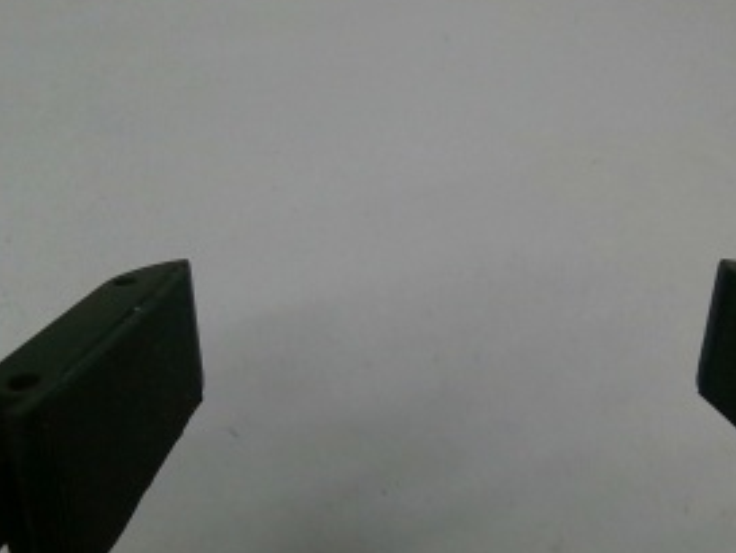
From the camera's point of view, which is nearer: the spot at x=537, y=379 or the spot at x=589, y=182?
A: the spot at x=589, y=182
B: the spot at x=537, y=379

B

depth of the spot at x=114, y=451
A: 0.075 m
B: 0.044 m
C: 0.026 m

A

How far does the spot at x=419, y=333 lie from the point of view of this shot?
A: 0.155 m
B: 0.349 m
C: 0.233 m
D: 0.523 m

A

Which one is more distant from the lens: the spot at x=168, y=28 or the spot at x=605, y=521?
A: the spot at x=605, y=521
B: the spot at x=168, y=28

B

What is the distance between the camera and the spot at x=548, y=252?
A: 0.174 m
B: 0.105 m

A

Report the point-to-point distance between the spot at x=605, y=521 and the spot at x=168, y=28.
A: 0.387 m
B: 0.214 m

B

